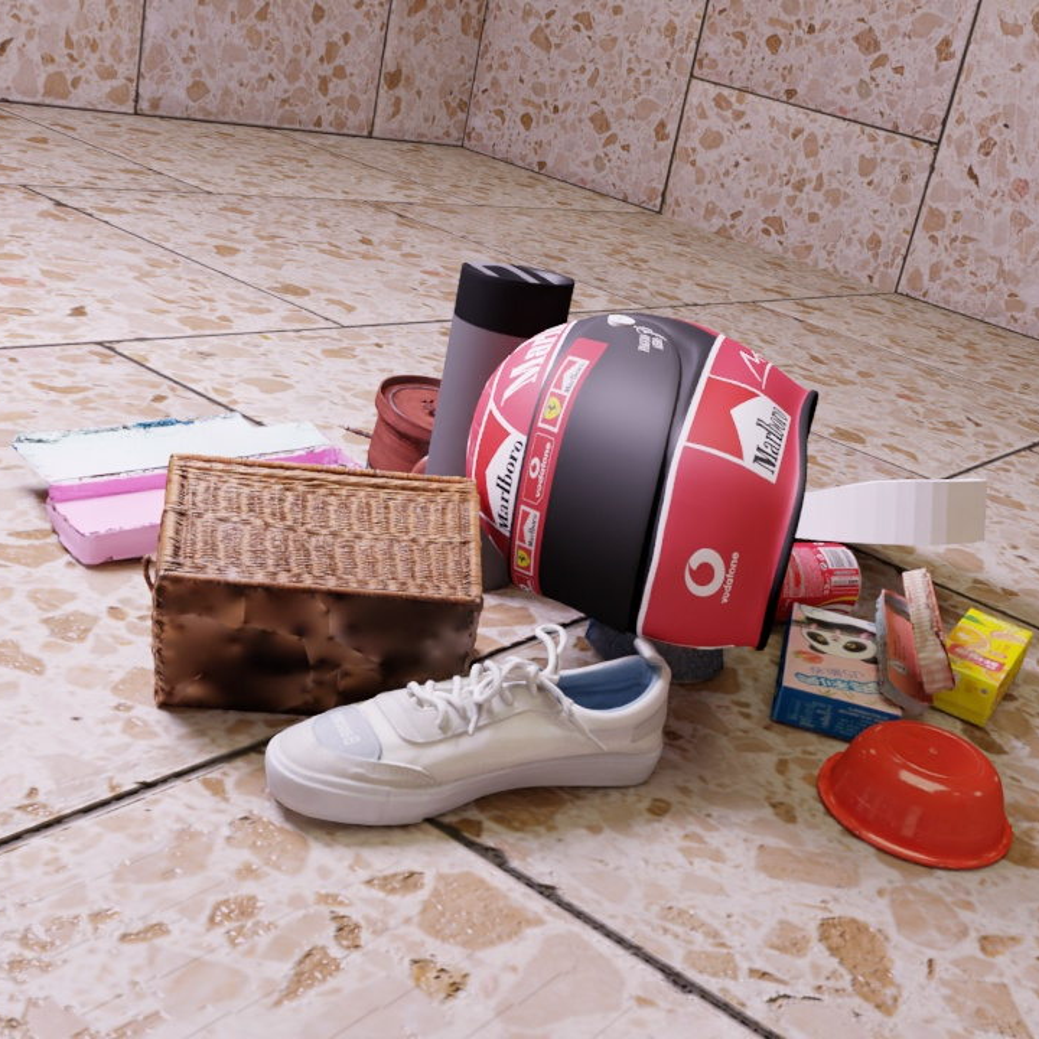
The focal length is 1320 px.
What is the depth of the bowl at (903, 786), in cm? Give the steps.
Opposite edges: (821, 766), (1012, 840)
Physical span across the line of sight ≈ 13.2 cm
Span in the image = √((1012 - 821)² + (840 - 766)²) = 205 px
Distance = focal length · physical span / span in the image = 1320 · 13.2 / 205 = 85.0 cm
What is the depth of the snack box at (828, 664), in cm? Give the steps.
Opposite edges: (836, 611), (836, 738)
Physical span across the line of sight ≈ 9.5 cm
Span in the image = 738 - 611 = 127 px
Distance = focal length · physical span / span in the image = 1320 · 9.5 / 127 = 98.7 cm
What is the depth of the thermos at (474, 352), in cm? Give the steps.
Opposite edges: (550, 271), (486, 591)
Physical span across the line of sight ≈ 24.6 cm
Span in the image = √((550 - 486)² + (591 - 271)²) = 326 px
Distance = focal length · physical span / span in the image = 1320 · 24.6 / 326 = 99.6 cm
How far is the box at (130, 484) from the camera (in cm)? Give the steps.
Opposite edges: (47, 495), (361, 464)
Physical span across the line of sight ≈ 24.0 cm
Span in the image = √((361 - 47)² + (495 - 464)²) = 316 px
Distance = focal length · physical span / span in the image = 1320 · 24.0 / 316 = 100.3 cm
